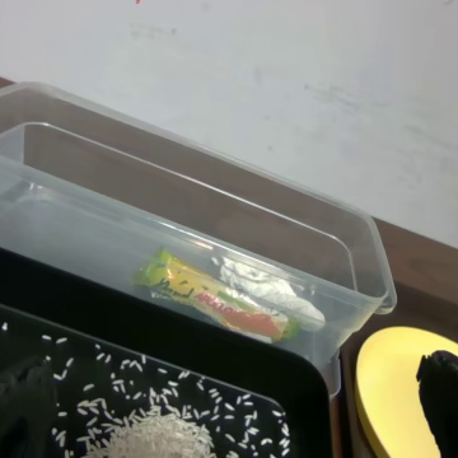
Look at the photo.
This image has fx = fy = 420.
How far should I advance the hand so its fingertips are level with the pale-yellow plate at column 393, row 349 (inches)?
8.3 in more.
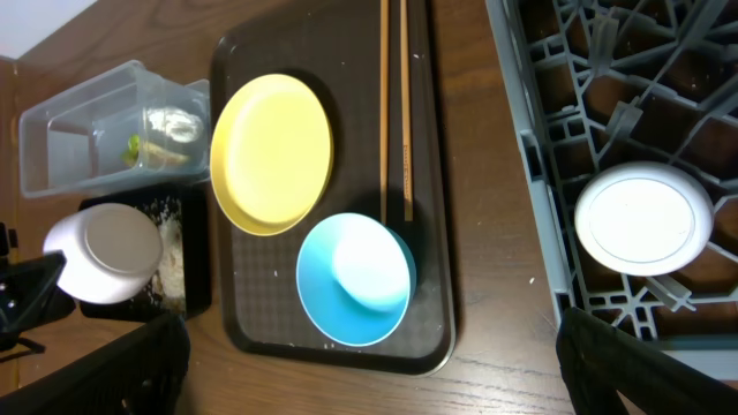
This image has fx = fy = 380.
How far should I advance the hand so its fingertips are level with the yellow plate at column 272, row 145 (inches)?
14.3 in more.
